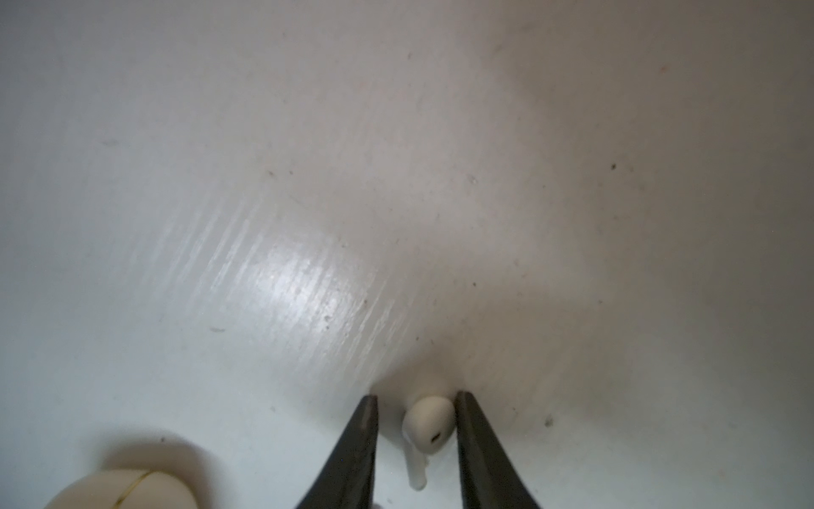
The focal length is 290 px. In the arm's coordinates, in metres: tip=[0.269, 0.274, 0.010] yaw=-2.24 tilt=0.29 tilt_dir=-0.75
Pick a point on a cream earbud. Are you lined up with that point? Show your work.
Cream earbud: at (429, 423)
Where the gripper would land: (414, 410)
Offset right in the picture ≈ 0.005 m
Offset up in the picture ≈ -0.003 m
Picture right, in the arm's axes = (cos(yaw), sin(yaw)) = (cos(-2.24), sin(-2.24)) = (-0.620, -0.784)
Picture up, in the arm's axes = (-sin(yaw), cos(yaw)) = (0.784, -0.620)
Move = offset right × picture right + offset up × picture up = 0.005 × (-0.620, -0.784) + (-0.003) × (0.784, -0.620) = (-0.005, -0.002) m
New position = tip + move = (0.269, 0.274) + (-0.005, -0.002) = (0.264, 0.272) m
Distance to move = √((-0.005)² + (-0.002)²) = 0.005 m
Lined up (within 0.02 m)? 0.005 < 0.02, so yes
